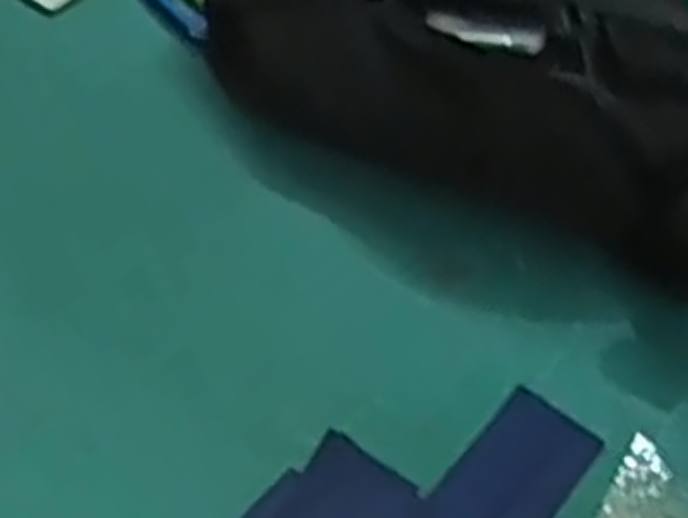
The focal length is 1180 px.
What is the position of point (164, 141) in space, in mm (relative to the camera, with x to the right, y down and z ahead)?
(-82, -53, 536)

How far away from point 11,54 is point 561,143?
274mm

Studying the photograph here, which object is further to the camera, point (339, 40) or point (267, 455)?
point (339, 40)

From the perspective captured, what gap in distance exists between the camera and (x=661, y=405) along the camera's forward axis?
1.536 ft

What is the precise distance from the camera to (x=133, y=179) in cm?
52.2

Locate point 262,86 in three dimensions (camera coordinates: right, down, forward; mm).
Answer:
(-37, -78, 537)

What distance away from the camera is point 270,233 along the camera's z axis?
503 millimetres

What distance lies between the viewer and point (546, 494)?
44.1 centimetres

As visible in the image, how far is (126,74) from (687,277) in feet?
0.90

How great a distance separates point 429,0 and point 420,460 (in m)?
0.20

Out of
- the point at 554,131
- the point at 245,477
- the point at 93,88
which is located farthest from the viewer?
the point at 93,88

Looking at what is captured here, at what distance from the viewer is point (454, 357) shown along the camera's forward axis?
475 mm

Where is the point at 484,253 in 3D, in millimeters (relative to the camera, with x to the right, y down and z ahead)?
(59, -2, 501)

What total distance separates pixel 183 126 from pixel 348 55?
0.09 metres

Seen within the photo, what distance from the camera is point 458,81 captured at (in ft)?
1.60

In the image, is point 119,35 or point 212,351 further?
point 119,35

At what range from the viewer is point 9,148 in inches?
21.21

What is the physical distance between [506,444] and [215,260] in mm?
141

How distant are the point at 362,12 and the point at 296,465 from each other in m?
0.20

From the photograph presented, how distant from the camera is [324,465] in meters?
0.44

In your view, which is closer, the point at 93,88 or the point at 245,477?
the point at 245,477

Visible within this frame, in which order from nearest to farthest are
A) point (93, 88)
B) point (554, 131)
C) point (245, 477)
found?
point (245, 477) < point (554, 131) < point (93, 88)

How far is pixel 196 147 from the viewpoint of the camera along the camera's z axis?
0.54m
